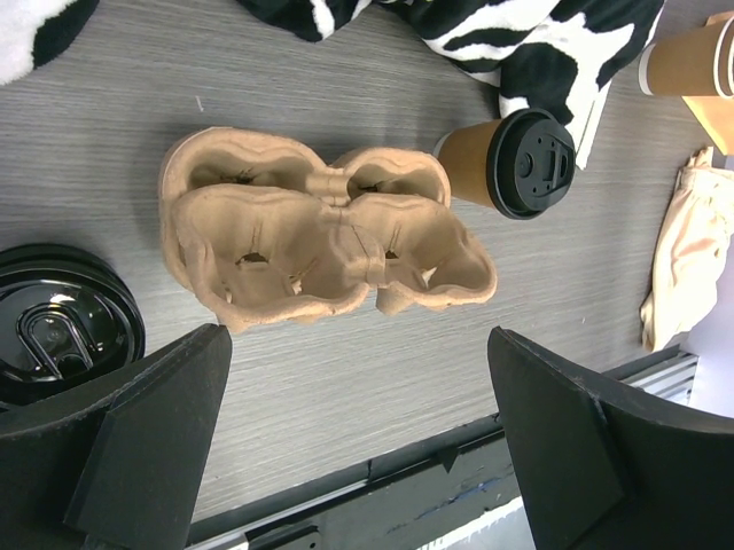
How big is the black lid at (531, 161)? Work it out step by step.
True size: about 8.7 cm
Endpoints: (531, 109), (531, 218)
Apparent size = 218 - 109 = 109 px
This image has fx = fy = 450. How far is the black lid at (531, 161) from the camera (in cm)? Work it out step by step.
Distance = focal length * true size / apparent size = 450 * 8.7 / 109 = 35.9 cm
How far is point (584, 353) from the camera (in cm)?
64.5
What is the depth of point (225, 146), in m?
0.265
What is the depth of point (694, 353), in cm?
87.7
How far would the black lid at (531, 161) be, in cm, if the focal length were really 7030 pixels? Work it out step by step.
Distance = focal length * true size / apparent size = 7030 * 8.7 / 109 = 561.1 cm
